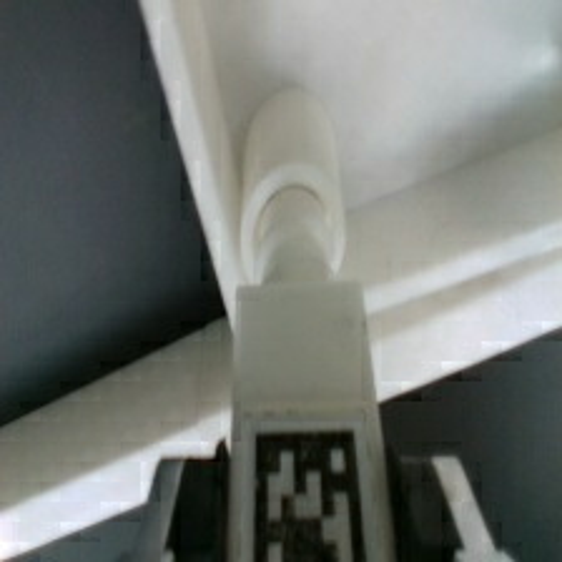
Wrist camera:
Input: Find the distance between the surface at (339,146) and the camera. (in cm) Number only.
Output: 14.6
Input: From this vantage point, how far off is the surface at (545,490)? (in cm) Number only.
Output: 25.2
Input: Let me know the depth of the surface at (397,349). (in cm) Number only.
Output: 14.9
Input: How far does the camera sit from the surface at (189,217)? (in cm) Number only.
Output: 15.5
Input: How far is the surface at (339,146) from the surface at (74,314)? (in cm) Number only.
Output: 12.0
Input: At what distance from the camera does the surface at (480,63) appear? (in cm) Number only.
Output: 13.6
